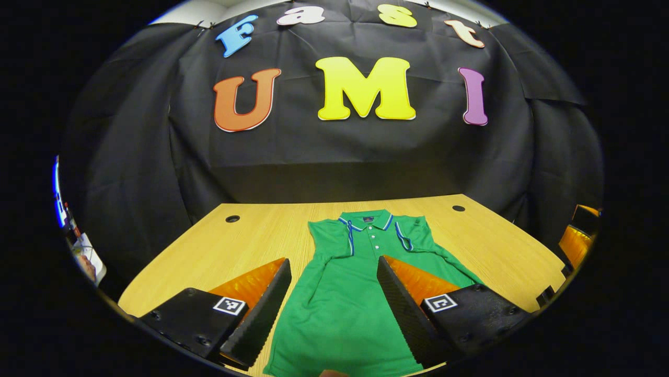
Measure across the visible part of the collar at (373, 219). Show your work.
True span ≈ 16.8 cm
Edges: (340, 221), (392, 219)
Apparent span = sqrt((392 - 340)^2 + (221 - 219)^2) = 52 px
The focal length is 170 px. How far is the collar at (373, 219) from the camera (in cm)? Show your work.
Depth = focal length * true span / apparent span = 170 * 16.8 / 52 = 54.9 cm
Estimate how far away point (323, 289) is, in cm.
27.2
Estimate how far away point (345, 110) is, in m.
0.522
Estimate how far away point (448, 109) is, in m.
0.496
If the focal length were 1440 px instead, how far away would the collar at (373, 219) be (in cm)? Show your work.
Depth = focal length * true span / apparent span = 1440 * 16.8 / 52 = 465.2 cm
